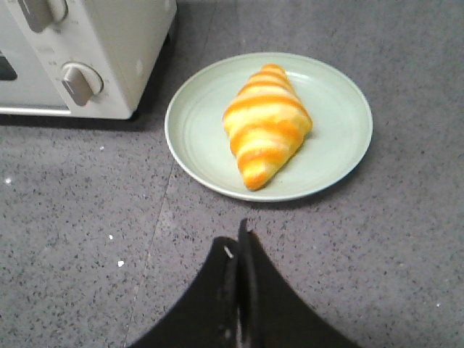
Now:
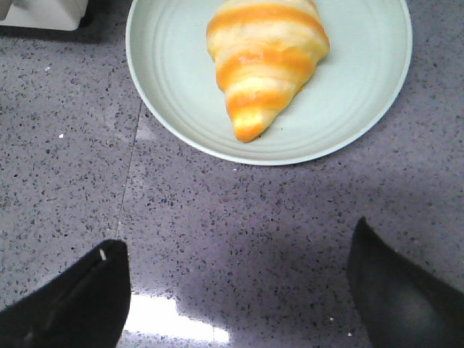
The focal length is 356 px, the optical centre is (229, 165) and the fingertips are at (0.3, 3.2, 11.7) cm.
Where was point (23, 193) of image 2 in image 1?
[71, 234]
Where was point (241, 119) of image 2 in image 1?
[249, 169]
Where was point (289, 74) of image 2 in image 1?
[283, 138]
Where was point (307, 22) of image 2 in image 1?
[294, 104]
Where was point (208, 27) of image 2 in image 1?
[224, 114]
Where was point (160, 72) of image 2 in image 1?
[188, 146]
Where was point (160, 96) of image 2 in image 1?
[188, 160]
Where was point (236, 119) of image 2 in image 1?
[245, 170]
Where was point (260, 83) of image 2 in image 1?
[263, 144]
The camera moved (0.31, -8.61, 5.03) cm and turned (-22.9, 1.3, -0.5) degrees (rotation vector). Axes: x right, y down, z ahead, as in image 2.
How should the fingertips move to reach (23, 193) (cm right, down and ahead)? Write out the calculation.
Same point in image 1: (71, 234)
Lens distortion: small
Without the rotation = (71, 234) rotated by (22.9, -1.3, 0.5) degrees = (61, 88)
Disparity in y = 88 - 193 = -105 px
Pixels from centre = 88 - 165 = -77 px
Depth = (focal length · move down - pixels from centre · move ahead) / disparity = (356 · (-8.61) - (-77) · 5.03) / (-105) = (-3065.16 - (-387.31)) / (-105) = -2677.85 / (-105) = 25.5 cm
Right of the camera ≈ -14.6 cm
Down from the camera ≈ 1.9 cm
From the fingertips = (right, down, depth) - fingertips = (-14.6, 1.9, 25.5) - (0.3, 3.2, 11.7) = (-14.9, -1.3, 13.8) cm
Between the fingers? no
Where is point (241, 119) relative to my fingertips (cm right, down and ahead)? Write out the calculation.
Same point in image 1: (249, 169)
Lens distortion: small
Without the rotation = (249, 169) rotated by (22.9, -1.3, 0.5) degrees = (243, 20)
Disparity in y = 20 - 119 = -99 px
Pixels from centre = 20 - 165 = -145 px
Depth = (focal length · move down - pixels from centre · move ahead) / disparity = (356 · (-8.61) - (-145) · 5.03) / (-99) = (-3065.16 - (-729.35)) / (-99) = -2335.81 / (-99) = 23.6 cm
Right of the camera = (x - centre x) · depth / focal length = (241 - 229) · 23.6 / 356 = 0.8 cm
Down from the camera = (y - centre y) · depth / focal length = (119 - 165) · 23.6 / 356 = -3.0 cm
From the fingertips = (right, down, depth) - fingertips = (0.8, -3.0, 23.6) - (0.3, 3.2, 11.7) = (0.5, -6.2, 11.9) cm
Between the fingers? no
